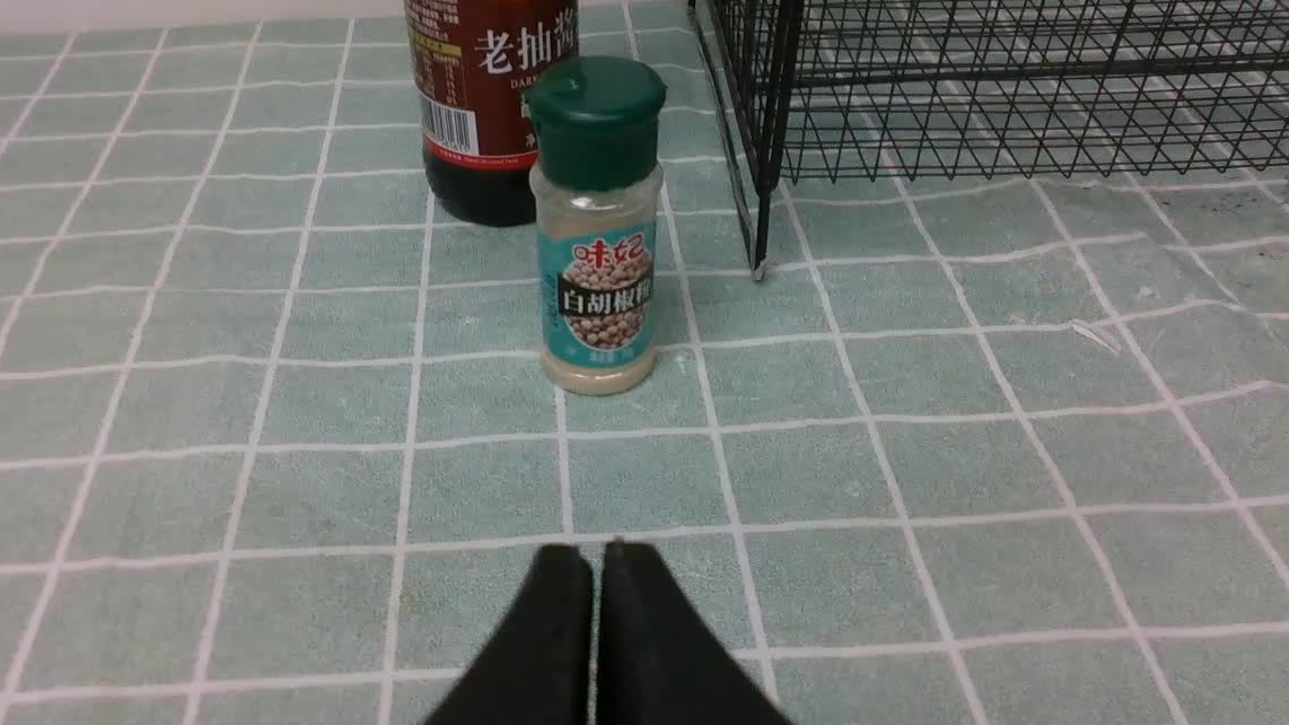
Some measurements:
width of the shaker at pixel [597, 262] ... 0.034 meters.
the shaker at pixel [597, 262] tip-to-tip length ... 0.103 meters.
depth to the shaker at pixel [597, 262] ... 0.291 meters.
